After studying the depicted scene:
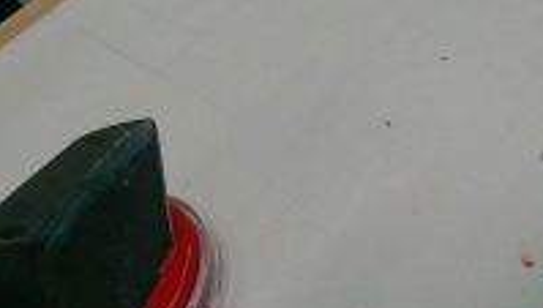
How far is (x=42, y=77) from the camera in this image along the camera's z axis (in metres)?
0.350

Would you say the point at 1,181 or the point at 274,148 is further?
the point at 1,181

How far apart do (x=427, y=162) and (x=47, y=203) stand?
0.436ft

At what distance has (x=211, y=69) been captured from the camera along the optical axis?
0.923 feet

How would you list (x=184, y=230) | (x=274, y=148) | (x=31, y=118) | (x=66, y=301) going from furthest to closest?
(x=31, y=118)
(x=274, y=148)
(x=184, y=230)
(x=66, y=301)

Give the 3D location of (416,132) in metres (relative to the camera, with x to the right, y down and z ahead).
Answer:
(0.050, -0.008, 0.199)

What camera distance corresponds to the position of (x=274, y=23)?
0.285 meters

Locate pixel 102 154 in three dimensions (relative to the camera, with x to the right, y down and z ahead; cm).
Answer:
(-2.6, 0.0, 9.7)

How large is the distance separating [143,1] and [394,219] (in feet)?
0.783

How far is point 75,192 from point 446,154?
132 millimetres

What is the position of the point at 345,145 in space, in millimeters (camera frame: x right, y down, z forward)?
(27, -3, 210)

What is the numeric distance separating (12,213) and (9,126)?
0.878 ft

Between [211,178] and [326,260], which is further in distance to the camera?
[211,178]

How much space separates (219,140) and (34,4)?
0.255m

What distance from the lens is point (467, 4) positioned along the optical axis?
0.232 metres

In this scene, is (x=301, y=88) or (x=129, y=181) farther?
(x=301, y=88)

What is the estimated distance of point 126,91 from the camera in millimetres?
300

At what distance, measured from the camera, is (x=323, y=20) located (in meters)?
0.268

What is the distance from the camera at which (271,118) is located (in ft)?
0.781

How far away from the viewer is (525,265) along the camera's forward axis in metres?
0.149

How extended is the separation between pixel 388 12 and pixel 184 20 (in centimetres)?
11.9

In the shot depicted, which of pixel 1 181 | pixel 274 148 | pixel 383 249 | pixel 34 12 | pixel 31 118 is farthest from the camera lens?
pixel 34 12

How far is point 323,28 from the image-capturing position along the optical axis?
0.866 ft
